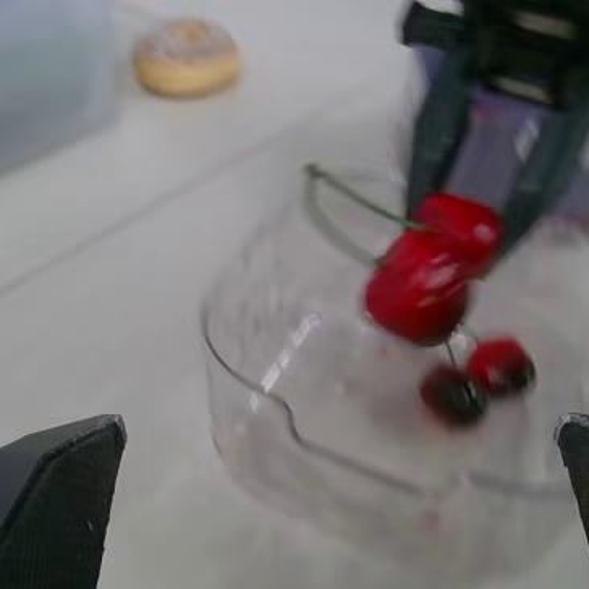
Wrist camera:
Which way does the glossy red cherry at (418, 292) travel if it's shoved inward, toward the photo's middle, right or left? Answer: left
Someone directly behind the camera, looking where it looks, wants to face the glossy red cherry at (418, 292). Should they turn left or right? Answer: right
